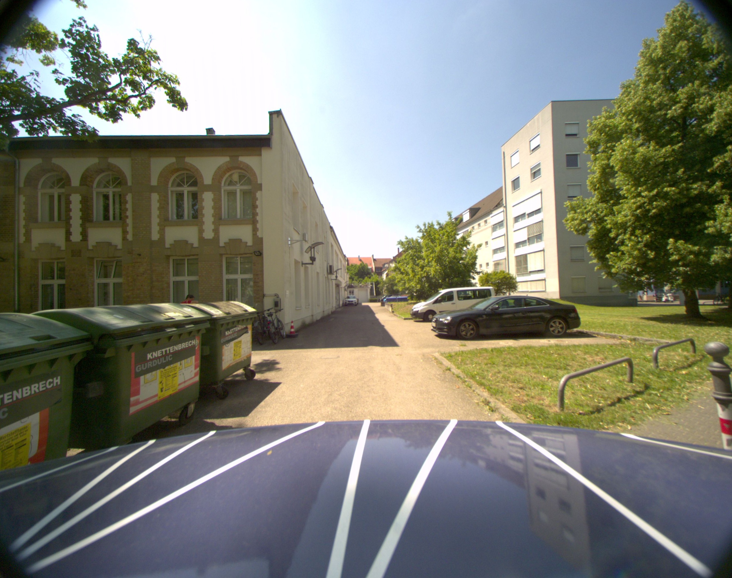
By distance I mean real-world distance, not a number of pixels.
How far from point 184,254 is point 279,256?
3647mm

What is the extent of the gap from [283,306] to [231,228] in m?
3.69

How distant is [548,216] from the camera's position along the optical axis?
26.1 metres

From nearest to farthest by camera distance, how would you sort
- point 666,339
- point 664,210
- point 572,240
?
1. point 666,339
2. point 664,210
3. point 572,240

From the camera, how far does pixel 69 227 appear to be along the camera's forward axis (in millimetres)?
9839

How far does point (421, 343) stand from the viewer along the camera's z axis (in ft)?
27.6

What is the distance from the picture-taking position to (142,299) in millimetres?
9793

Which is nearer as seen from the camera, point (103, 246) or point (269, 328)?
point (269, 328)

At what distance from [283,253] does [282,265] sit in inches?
19.4

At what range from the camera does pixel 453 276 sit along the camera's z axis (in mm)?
22611

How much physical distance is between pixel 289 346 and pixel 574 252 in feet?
94.6

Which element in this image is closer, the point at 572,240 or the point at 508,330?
the point at 508,330

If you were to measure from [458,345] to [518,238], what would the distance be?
28.1m

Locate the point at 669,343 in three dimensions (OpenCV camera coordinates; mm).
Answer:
(8095, 1388, 6882)

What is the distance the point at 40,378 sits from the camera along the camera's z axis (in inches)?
71.0

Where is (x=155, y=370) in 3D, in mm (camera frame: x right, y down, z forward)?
(-2167, 799, 2631)

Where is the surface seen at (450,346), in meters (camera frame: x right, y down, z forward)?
(2.52, 1.65, 7.77)

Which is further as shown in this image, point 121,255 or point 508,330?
point 121,255

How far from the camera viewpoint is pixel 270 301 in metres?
9.84

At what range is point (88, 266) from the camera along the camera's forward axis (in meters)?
9.96

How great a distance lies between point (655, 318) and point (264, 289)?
1935 cm

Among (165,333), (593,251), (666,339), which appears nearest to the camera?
(165,333)

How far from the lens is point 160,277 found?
9912 mm
